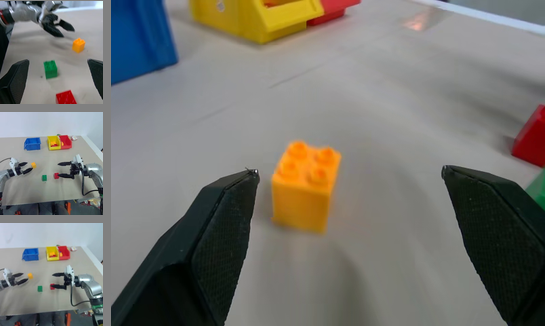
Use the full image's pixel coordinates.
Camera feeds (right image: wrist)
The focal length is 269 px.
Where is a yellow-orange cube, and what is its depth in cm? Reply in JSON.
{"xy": [305, 184], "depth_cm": 13.2}
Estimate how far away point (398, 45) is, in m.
0.38
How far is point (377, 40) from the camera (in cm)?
39.2
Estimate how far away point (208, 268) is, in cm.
6.1
